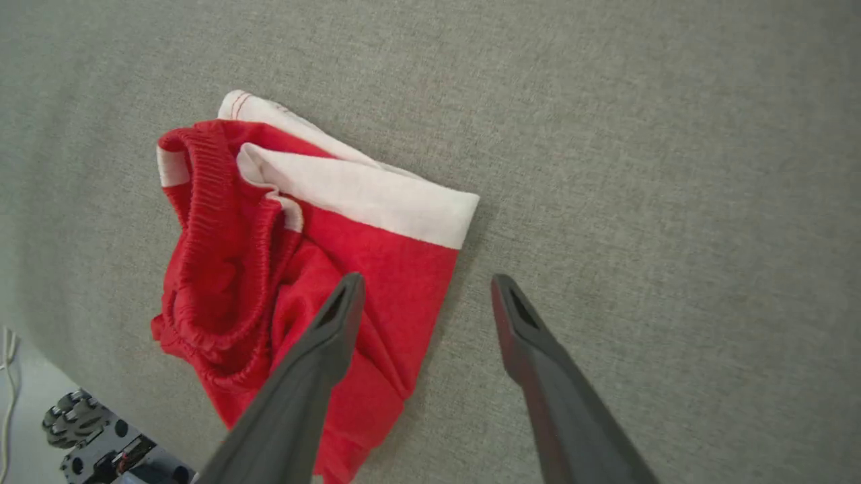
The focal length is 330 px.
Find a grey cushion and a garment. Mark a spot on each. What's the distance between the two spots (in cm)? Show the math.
Grey cushion: pixel (644, 123), depth ≈ 16.5 cm
Garment: pixel (300, 214), depth ≈ 16.3 cm
Difference across the image ≈ 17.8 cm
Depth difference = 16.5 − 16.3 = 0.2 cm
Straight-line distance = √(difference across the image² + depth difference²) = √(17.8² + 0.2²) = 17.8 cm
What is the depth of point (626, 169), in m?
0.162
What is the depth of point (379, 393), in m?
0.147
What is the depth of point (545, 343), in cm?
8.1
